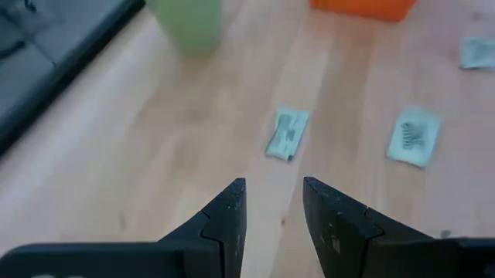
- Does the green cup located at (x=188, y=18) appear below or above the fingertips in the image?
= above
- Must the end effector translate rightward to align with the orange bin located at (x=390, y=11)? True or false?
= true
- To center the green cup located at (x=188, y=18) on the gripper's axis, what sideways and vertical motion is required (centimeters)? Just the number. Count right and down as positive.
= -7.7, -8.9
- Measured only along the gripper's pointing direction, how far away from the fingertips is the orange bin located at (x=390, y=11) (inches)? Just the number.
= 9.9
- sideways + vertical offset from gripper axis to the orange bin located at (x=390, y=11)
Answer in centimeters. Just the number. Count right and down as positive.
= 16.6, -10.2
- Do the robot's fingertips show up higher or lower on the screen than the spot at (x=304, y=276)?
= higher
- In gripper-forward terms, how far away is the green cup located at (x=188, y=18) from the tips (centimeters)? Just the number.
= 20.3
